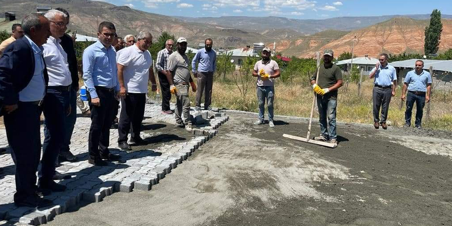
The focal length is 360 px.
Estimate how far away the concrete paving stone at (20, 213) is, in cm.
375.4
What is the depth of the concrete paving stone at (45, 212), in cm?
384.8
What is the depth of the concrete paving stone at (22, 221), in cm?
363.7
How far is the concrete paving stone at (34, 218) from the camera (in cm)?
372.1
